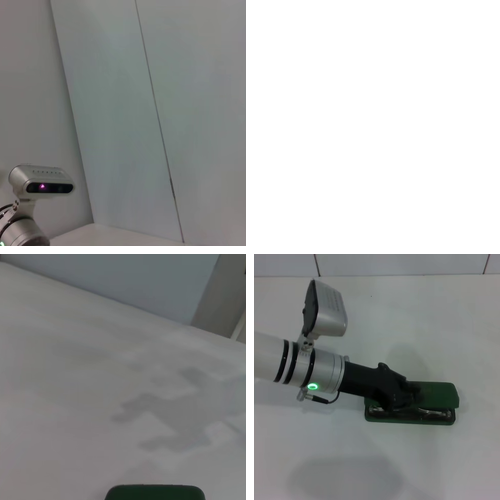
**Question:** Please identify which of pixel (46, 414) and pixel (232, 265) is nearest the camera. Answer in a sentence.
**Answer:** Between pixel (46, 414) and pixel (232, 265), the one closer to the camera is pixel (46, 414).

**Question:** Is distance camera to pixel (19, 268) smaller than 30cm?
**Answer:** no

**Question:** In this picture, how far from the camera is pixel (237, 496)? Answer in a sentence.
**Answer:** From the viewpoint of this photo, pixel (237, 496) is 33.3cm away.

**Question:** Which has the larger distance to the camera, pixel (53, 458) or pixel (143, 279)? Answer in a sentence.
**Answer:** For pixel (53, 458) versus pixel (143, 279), the deeper object is pixel (143, 279).

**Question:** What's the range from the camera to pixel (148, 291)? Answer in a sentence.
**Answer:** From the lens, pixel (148, 291) is about 69.0cm away.

